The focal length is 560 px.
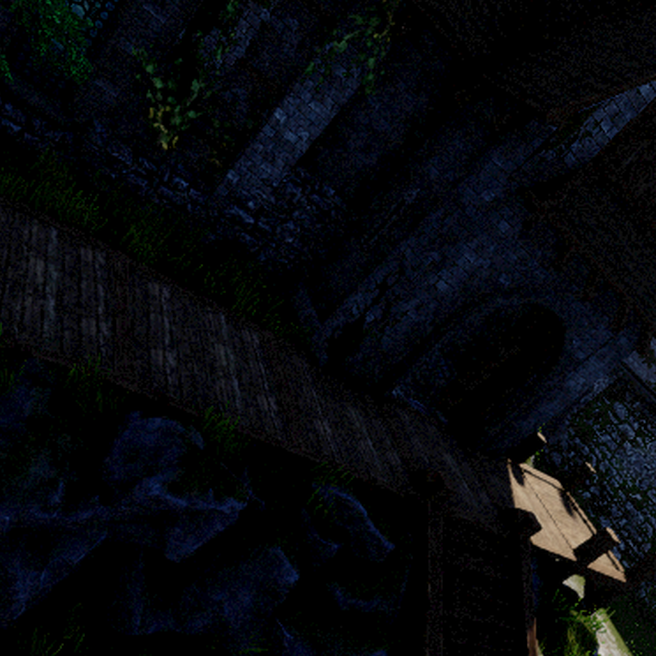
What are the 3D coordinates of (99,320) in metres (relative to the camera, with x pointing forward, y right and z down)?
(7.18, -2.93, -0.11)

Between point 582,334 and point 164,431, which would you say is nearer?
point 164,431

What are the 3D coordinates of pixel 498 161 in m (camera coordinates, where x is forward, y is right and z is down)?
(9.78, 2.94, -2.89)

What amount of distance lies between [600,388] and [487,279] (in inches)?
1200

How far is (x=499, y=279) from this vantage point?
1081 cm

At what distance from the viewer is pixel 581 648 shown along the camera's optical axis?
1238 cm

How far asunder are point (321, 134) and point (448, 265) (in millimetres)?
3726

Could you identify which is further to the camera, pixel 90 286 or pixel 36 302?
pixel 90 286

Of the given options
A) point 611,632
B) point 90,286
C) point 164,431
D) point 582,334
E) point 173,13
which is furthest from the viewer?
point 611,632

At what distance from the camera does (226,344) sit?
9038 mm

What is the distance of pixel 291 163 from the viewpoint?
11222 mm

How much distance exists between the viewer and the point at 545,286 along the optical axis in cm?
1125

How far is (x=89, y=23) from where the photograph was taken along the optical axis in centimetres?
715

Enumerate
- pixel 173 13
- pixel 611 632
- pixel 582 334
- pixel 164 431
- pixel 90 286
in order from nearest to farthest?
pixel 164 431
pixel 90 286
pixel 173 13
pixel 582 334
pixel 611 632

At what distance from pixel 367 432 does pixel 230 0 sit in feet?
25.4

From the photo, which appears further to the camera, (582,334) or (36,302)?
(582,334)

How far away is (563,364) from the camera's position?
12.5 metres

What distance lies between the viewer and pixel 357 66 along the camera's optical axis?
1028 centimetres

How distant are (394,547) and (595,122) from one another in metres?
7.40

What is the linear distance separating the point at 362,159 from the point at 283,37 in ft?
9.47

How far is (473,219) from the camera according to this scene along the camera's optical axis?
9713 mm

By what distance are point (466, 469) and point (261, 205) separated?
724cm

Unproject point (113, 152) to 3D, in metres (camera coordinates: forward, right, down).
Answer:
(10.13, -3.89, -3.19)
